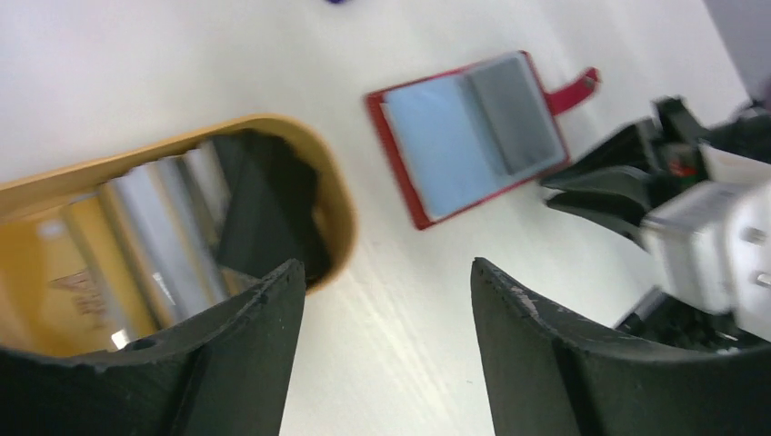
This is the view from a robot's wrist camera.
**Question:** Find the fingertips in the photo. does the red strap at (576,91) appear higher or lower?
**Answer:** higher

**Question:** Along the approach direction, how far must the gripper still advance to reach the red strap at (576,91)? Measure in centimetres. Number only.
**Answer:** 20.3

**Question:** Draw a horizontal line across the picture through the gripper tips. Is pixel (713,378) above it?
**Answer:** no

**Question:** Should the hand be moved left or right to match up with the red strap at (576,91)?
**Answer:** right

